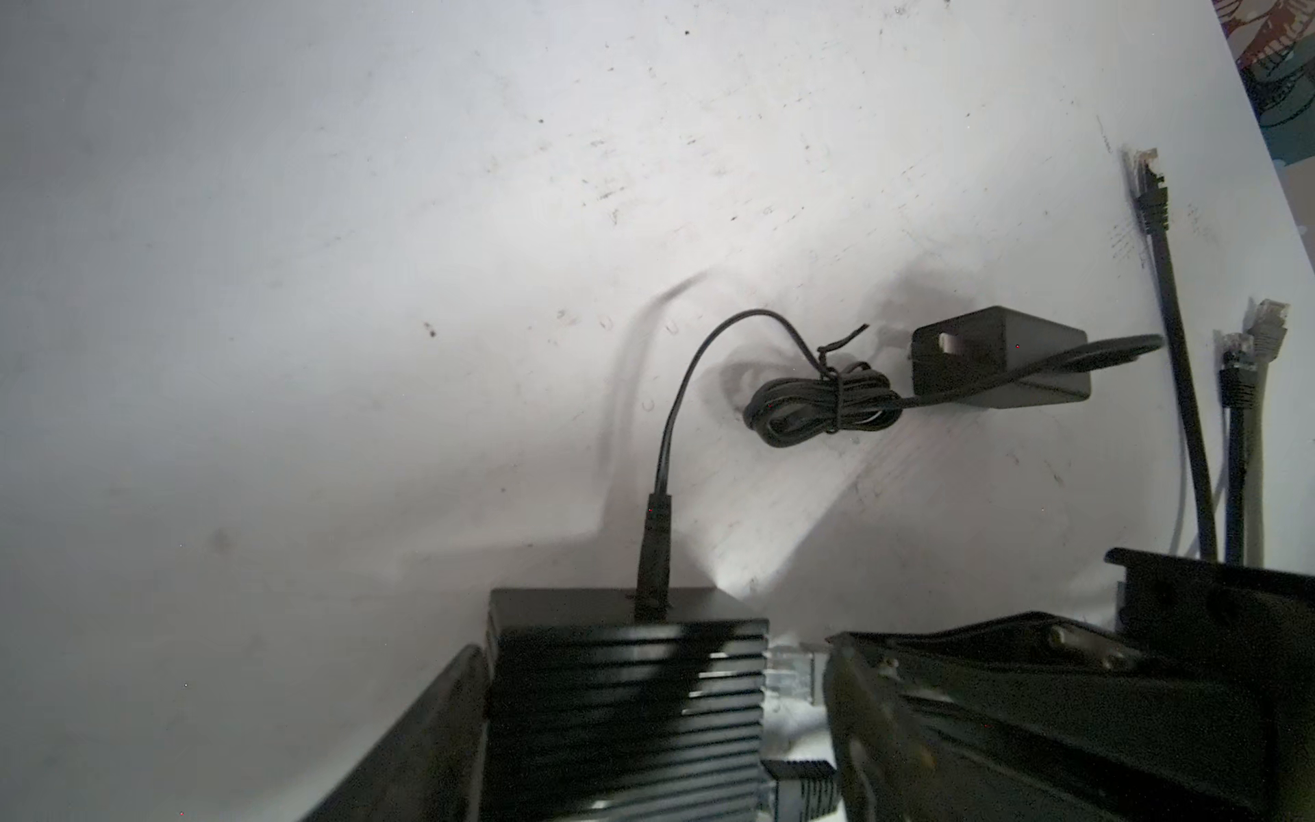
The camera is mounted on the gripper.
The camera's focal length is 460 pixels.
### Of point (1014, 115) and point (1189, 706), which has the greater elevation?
point (1189, 706)

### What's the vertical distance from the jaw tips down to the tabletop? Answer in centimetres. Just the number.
4

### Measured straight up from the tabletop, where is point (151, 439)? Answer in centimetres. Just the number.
0

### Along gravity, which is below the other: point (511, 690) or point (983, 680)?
point (511, 690)

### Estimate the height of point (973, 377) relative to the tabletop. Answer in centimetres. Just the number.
2

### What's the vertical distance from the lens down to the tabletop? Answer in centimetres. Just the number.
13

